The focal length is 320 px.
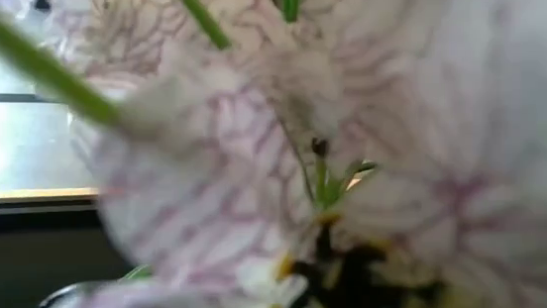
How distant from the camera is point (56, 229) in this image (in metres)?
0.32

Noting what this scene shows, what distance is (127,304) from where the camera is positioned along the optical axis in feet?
0.11

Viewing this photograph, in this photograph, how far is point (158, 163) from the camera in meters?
0.07

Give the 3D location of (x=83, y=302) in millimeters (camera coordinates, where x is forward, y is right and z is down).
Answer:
(35, -21, 17)

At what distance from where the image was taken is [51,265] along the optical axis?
0.967ft

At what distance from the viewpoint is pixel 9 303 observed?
0.880ft

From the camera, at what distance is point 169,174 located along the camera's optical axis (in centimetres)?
6.9

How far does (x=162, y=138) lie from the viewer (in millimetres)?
68

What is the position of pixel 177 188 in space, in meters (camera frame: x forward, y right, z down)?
(0.070, -0.021, 0.008)

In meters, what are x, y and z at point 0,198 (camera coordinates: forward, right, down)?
(0.320, -0.276, 0.045)

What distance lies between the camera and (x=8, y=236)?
30.8cm

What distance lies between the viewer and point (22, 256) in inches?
11.68
